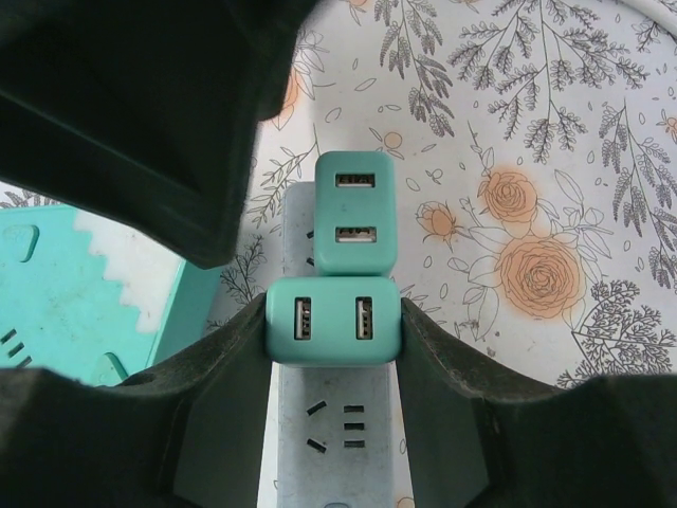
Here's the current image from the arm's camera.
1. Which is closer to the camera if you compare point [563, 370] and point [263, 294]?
point [263, 294]
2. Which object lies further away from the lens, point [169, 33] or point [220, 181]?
point [220, 181]
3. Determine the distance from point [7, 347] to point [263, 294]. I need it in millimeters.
105
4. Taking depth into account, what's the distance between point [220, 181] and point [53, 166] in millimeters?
34
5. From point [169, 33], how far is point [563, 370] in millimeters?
200
